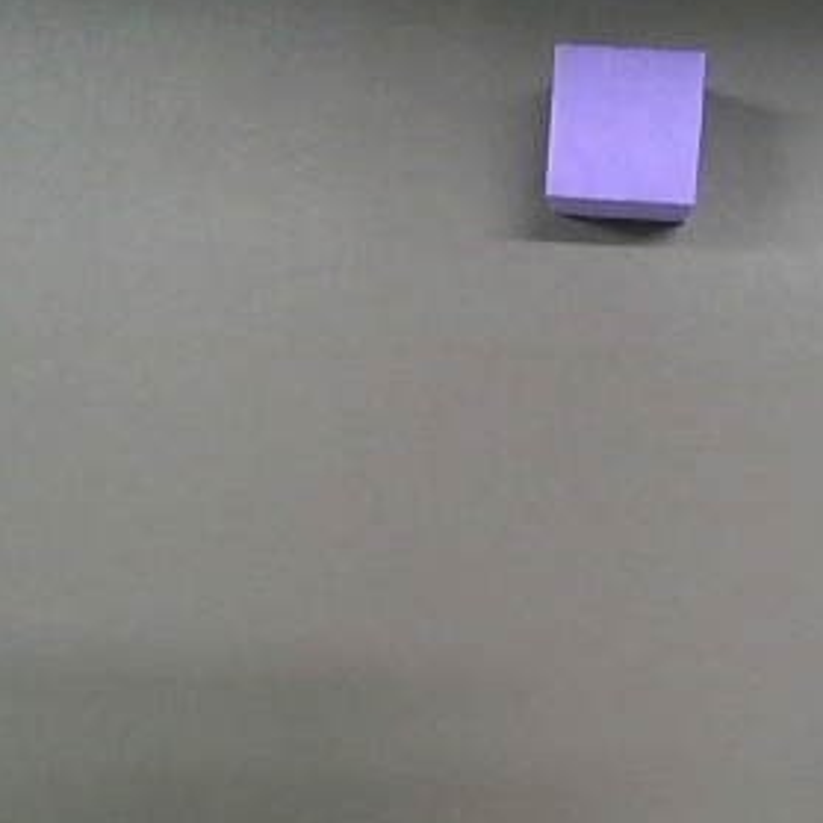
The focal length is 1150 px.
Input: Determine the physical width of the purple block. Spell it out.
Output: six centimetres
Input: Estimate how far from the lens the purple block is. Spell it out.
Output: forty-six centimetres
